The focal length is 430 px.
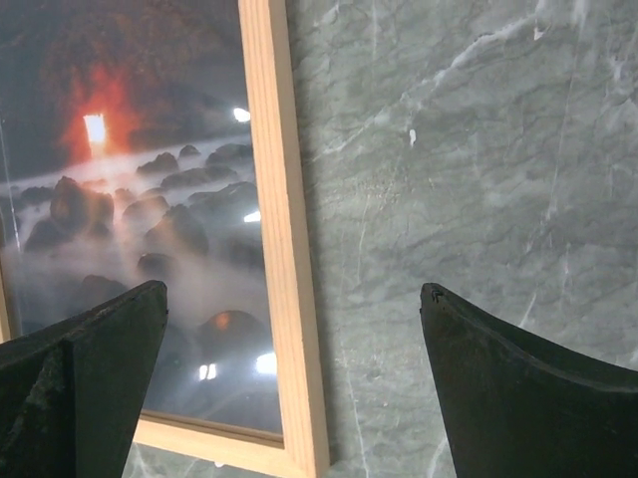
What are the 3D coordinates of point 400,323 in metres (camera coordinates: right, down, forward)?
(0.045, 0.047, 0.244)

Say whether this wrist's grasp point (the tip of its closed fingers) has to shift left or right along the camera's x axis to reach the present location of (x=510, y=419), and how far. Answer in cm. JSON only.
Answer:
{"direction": "right", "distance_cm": 4.6}

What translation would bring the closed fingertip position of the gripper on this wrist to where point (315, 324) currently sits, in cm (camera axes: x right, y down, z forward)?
(0.7, 3.4, 11.6)

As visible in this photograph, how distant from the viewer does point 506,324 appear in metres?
0.103

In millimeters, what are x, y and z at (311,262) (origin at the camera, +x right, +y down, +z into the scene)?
(-5, 14, 264)

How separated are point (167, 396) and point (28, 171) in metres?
0.225

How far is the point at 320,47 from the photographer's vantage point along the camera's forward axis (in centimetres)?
24.5

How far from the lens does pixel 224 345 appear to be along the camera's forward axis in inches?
11.40

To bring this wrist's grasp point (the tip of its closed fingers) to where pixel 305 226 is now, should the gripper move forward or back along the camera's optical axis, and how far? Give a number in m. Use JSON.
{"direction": "forward", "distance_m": 0.111}

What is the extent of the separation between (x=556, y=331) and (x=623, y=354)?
2.8 cm

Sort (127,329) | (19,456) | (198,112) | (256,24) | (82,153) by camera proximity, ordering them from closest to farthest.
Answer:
(19,456), (127,329), (256,24), (198,112), (82,153)

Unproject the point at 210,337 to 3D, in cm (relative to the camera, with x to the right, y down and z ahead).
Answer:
(-7.4, 6.7, 29.4)

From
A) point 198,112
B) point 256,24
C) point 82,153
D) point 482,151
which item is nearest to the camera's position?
point 482,151

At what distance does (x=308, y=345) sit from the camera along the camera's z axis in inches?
10.13

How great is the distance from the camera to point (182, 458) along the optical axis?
33.3 centimetres

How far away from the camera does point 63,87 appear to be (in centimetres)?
33.2

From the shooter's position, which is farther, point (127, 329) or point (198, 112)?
point (198, 112)

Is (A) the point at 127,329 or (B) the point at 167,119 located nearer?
(A) the point at 127,329

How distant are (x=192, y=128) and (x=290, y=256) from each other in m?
0.111

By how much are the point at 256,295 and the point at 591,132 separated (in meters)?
0.199

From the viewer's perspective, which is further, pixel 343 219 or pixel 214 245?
pixel 214 245

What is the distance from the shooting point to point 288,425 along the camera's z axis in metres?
0.263

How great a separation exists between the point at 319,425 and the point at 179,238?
0.503ft

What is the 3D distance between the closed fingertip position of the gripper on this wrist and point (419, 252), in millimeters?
107

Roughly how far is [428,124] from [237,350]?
0.183 m

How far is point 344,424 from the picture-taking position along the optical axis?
0.267 meters

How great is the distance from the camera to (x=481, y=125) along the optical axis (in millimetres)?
214
